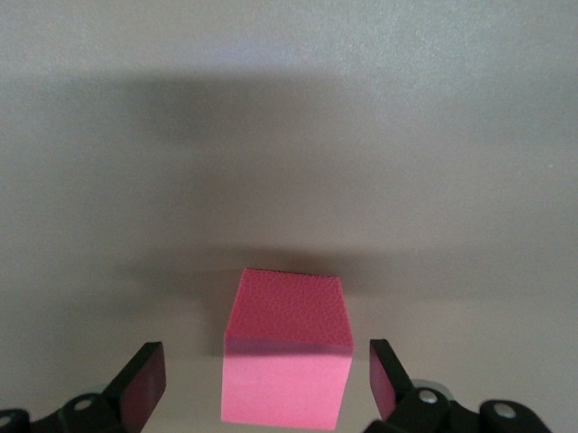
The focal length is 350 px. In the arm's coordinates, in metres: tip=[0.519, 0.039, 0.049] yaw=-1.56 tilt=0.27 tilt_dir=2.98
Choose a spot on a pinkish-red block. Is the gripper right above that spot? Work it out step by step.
Pinkish-red block: pixel (287, 336)
Going straight down, the gripper lands at: (268, 344)
Error right in the image ≈ 0.009 m
Error up in the image ≈ 0.007 m
Image right, in the arm's axes = (cos(yaw), sin(yaw)) = (cos(-1.56), sin(-1.56)) = (0.011, -1.000)
Image up, in the arm's axes = (-sin(yaw), cos(yaw)) = (1.000, 0.011)
Move = error right × image right + error up × image up = 0.009 × (0.011, -1.000) + 0.007 × (1.000, 0.011) = (0.007, -0.009) m
New position = tip + move = (0.519, 0.039) + (0.007, -0.009) = (0.526, 0.030) m
Distance to move = √(0.007² + (-0.009)²) = 0.011 m
Lined up (within 0.02 m)? 0.011 < 0.02, so yes
